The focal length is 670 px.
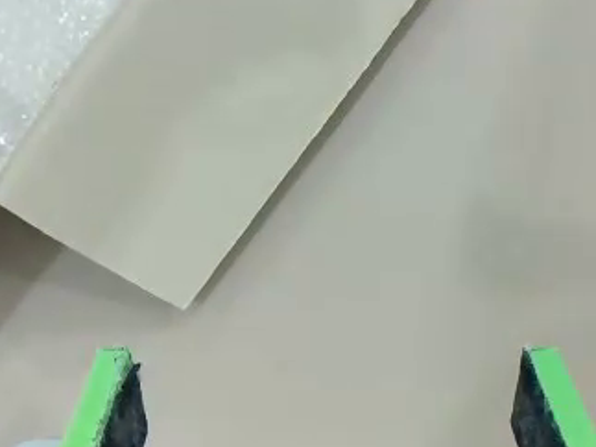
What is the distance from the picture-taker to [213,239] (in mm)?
363

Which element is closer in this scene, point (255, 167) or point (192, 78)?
point (192, 78)

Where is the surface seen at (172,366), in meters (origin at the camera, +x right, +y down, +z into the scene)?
(-0.075, 0.084, 0.384)

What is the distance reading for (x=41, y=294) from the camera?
1.295ft

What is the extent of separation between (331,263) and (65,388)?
18.3cm

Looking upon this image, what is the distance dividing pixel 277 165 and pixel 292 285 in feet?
0.226

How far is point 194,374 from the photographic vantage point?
1.256ft

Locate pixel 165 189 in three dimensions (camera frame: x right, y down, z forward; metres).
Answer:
(-0.069, -0.017, 0.340)

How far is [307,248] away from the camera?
38.0 cm

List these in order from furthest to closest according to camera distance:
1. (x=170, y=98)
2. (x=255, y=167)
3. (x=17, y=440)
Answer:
(x=17, y=440) → (x=255, y=167) → (x=170, y=98)

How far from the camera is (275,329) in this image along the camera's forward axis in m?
0.380

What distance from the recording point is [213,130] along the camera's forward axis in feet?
1.119

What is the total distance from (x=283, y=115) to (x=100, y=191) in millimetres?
105

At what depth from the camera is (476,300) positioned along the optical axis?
0.369m

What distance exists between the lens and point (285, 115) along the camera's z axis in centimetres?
35.7

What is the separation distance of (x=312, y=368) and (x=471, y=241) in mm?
116

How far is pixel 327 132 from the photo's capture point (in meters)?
0.383

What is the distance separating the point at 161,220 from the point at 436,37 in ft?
0.626

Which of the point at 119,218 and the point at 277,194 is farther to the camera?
the point at 277,194

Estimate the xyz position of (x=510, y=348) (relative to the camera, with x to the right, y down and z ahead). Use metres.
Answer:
(0.121, 0.073, 0.366)

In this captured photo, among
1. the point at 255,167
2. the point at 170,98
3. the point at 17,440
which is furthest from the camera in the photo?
the point at 17,440

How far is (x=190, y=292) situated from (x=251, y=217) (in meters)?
0.054
